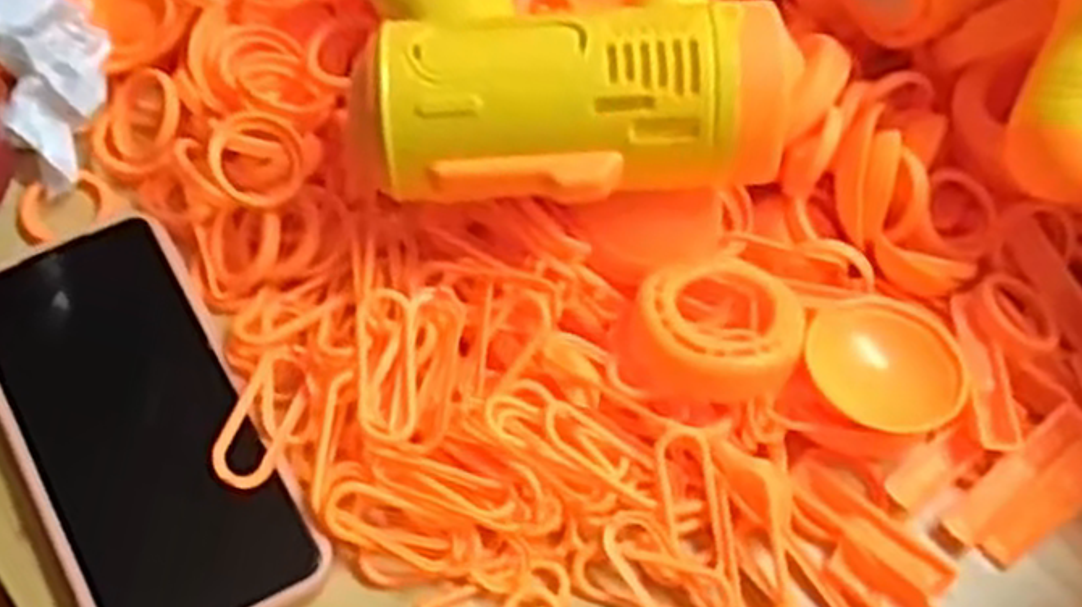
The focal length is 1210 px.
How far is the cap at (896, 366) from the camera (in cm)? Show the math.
Endpoints: (804, 366), (964, 366)
Physical span ≈ 5.4 cm
Apparent span = 964 - 804 = 160 px
Distance = focal length * physical span / apparent span = 1210 * 5.4 / 160 = 40.8 cm
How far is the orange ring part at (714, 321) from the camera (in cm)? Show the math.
Endpoints: (623, 329), (806, 327)
Physical span ≈ 6.2 cm
Apparent span = sqrt((806 - 623)^2 + (329 - 327)^2) = 183 px
Distance = focal length * physical span / apparent span = 1210 * 6.2 / 183 = 41.0 cm
